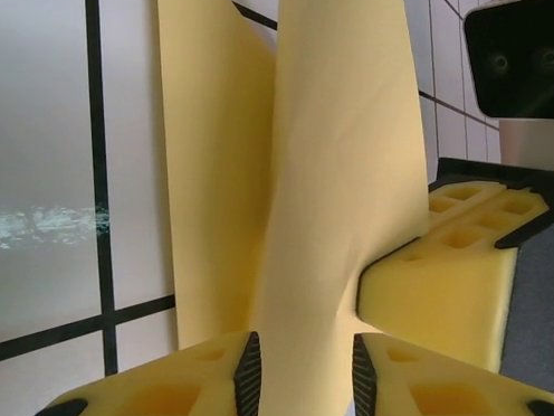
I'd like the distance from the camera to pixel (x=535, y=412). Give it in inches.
2.3 in.
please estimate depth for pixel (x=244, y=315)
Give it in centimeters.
16.1 cm.
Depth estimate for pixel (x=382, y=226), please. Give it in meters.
0.116 m.
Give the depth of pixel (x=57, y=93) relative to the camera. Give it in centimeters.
10.9 cm.
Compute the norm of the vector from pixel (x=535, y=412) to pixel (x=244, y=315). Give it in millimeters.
113 mm.
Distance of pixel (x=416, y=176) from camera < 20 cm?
Yes.
